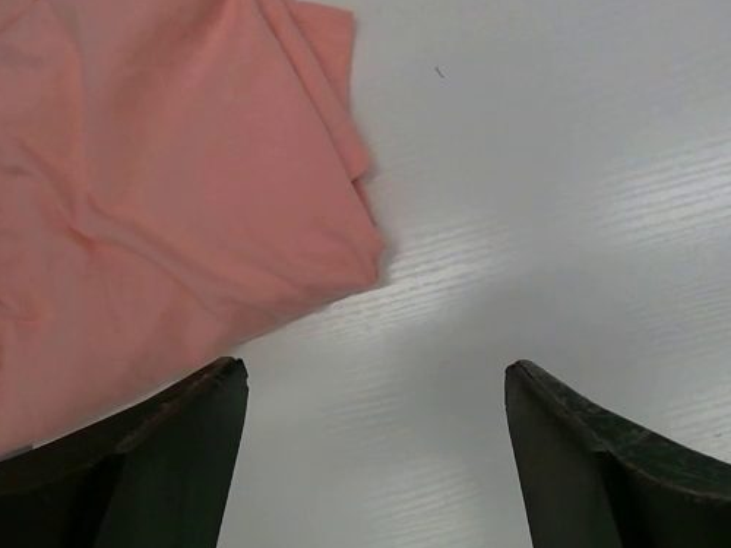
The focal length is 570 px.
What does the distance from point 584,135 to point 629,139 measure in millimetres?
22

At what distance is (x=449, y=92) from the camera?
294 mm

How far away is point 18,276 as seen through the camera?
0.301m

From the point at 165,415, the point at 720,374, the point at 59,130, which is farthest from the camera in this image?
the point at 59,130

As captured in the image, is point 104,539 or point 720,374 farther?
point 720,374

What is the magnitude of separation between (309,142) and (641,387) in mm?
200

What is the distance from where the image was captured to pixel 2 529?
0.197ft

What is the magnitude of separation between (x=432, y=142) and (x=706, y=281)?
0.151 meters

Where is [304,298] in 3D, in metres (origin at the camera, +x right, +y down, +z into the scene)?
(-0.029, 0.012, 0.274)

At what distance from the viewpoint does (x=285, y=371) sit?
30.5cm

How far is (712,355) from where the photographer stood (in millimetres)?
266

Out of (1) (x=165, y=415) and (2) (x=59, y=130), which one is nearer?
(1) (x=165, y=415)

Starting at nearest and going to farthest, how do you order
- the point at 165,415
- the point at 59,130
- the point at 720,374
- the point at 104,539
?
the point at 104,539 < the point at 165,415 < the point at 720,374 < the point at 59,130

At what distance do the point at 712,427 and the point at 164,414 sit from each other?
265 millimetres

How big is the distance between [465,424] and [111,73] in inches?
9.48

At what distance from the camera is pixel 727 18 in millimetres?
271

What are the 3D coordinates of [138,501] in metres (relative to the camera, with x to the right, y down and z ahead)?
(-0.036, 0.036, 0.090)

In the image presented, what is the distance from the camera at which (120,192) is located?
291 millimetres

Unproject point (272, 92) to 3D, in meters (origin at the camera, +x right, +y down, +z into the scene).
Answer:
(-0.043, -0.085, 0.276)

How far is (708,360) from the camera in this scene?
266 millimetres

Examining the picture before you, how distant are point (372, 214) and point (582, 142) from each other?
111 millimetres

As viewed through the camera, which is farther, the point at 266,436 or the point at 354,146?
the point at 266,436

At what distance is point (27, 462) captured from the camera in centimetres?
8.3
